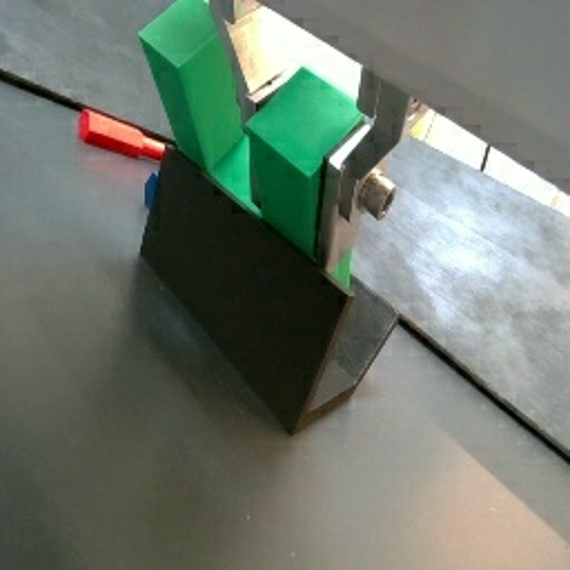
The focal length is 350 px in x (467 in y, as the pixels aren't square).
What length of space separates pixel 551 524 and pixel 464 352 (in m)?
0.145

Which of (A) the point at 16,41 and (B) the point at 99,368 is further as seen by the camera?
(A) the point at 16,41

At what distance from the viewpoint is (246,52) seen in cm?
12.0

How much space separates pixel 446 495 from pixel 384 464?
3.2 centimetres

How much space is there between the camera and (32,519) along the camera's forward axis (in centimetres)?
7.5

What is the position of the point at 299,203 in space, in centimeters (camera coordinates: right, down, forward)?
(0.7, -2.2, 12.3)

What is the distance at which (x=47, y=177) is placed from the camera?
0.217m

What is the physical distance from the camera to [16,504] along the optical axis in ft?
0.250

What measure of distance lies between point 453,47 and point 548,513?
0.215 m

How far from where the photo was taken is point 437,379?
0.273 m

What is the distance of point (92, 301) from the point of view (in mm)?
144

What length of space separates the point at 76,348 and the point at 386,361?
199 mm

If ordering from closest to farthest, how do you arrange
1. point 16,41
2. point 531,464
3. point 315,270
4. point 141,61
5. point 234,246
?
point 315,270
point 234,246
point 531,464
point 16,41
point 141,61

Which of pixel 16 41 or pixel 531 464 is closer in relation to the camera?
pixel 531 464

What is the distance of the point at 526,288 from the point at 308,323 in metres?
0.307

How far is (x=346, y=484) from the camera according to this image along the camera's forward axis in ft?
0.433

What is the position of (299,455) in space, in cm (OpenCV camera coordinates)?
(0.8, 4.8, 13.2)

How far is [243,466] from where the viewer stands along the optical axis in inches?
4.54

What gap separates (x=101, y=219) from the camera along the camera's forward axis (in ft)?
0.686

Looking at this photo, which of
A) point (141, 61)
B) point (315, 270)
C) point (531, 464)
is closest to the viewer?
point (315, 270)

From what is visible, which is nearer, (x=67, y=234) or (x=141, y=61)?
(x=67, y=234)

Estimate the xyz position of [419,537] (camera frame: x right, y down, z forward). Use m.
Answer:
(0.052, 0.070, 0.128)

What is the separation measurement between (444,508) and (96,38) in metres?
0.497
